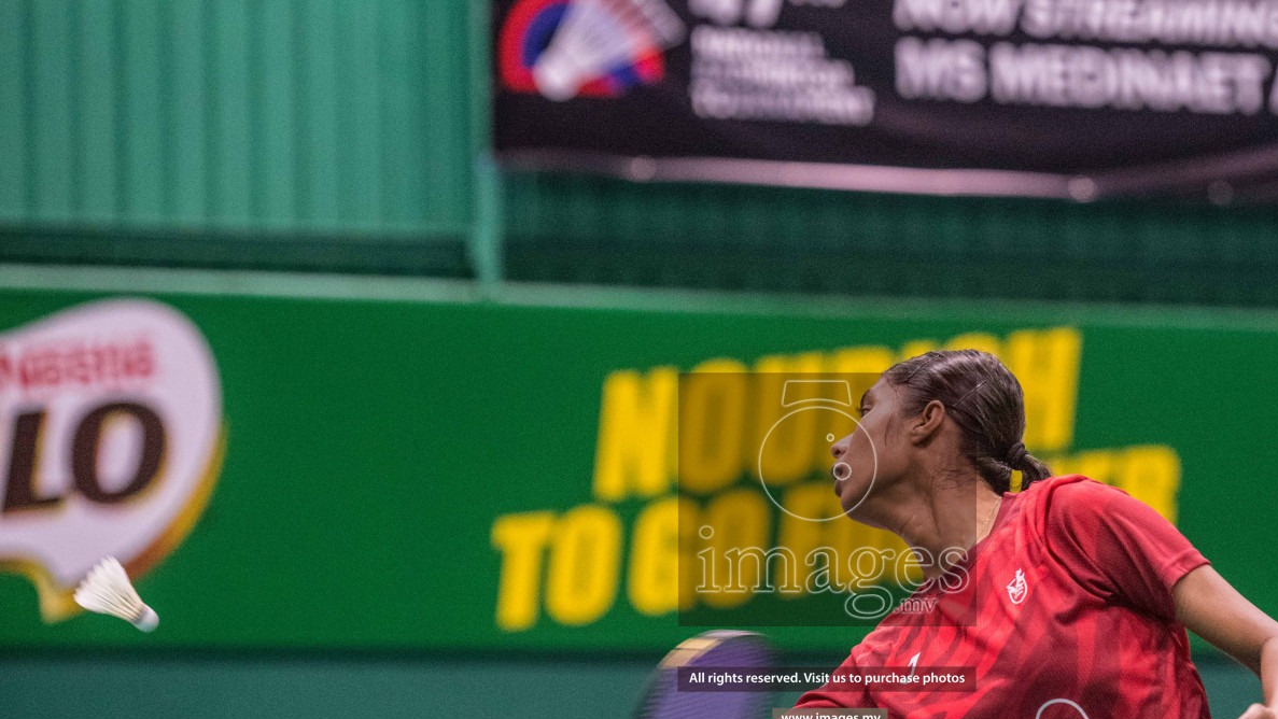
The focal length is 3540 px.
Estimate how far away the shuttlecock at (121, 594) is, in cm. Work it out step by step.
Opposite edges: (90, 569), (152, 631)
Physical size ≈ 13.6 cm
Size in pixels = sqrt((152 - 90)^2 + (631 - 569)^2) = 88 px
Depth = focal length * physical size / size in pixels = 3540 * 13.6 / 88 = 547.1 cm
